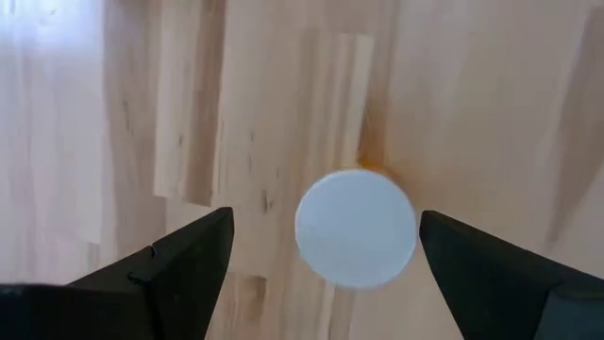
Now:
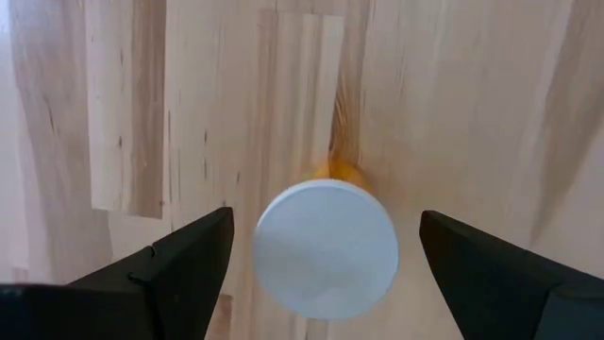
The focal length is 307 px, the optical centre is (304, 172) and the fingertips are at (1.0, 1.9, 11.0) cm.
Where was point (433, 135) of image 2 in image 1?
[453, 138]
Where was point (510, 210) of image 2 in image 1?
[526, 212]
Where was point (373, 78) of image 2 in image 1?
[398, 87]
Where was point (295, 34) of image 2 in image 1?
[332, 50]
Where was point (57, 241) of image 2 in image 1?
[123, 221]
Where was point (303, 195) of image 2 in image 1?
[334, 179]
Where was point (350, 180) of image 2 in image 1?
[377, 171]
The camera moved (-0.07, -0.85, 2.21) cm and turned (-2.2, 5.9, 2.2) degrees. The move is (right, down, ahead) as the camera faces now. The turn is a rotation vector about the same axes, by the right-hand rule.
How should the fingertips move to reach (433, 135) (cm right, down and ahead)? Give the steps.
Match in image 1: (453, 138)
Lens distortion: small
Without the rotation = (453, 138) rotated by (2.2, -5.9, -2.2) degrees = (415, 123)
Parallax in x = 415 − 433 = -18 px
Pixels from centre = 415 − 304 = 111 px
Depth = (focal length × move right − pixels from centre × move ahead) ÷ parallax = (307 × (-0.07) − 111 × 2.21) ÷ (-18) = (-21.49 − 245.31) ÷ (-18) = -266.8 ÷ (-18) = 14.8 cm
Right of the camera = (x − centre x) × depth ÷ focal length = (433 − 304) × 14.8 ÷ 307 = 6.2 cm
Down from the camera = (y − centre y) × depth ÷ focal length = (135 − 172) × 14.8 ÷ 307 = -1.8 cm
From the fingertips = (right, down, depth) − fingertips = (6.2, -1.8, 14.8) − (1.0, 1.9, 11.0) = (5.2, -3.7, 3.8) cm
Between the fingers? no
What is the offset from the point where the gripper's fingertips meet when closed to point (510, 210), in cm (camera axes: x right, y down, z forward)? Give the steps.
Match in image 1: (526, 212)
Lens distortion: small
Without the rotation = (526, 212) rotated by (2.2, -5.9, -2.2) degrees = (481, 190)
Parallax in x = 481 − 510 = -29 px
Pixels from centre = 481 − 304 = 177 px
Depth = (focal length × move right − pixels from centre × move ahead) ÷ parallax = (307 × (-0.07) − 177 × 2.21) ÷ (-29) = (-21.49 − 391.17) ÷ (-29) = -412.66 ÷ (-29) = 14.2 cm
Right of the camera = (x − centre x) × depth ÷ focal length = (510 − 304) × 14.2 ÷ 307 = 9.5 cm
Down from the camera = (y − centre y) × depth ÷ focal length = (210 − 172) × 14.2 ÷ 307 = 1.8 cm
From the fingertips = (right, down, depth) − fingertips = (9.5, 1.8, 14.2) − (1.0, 1.9, 11.0) = (8.5, -0.1, 3.2) cm
Between the fingers? no
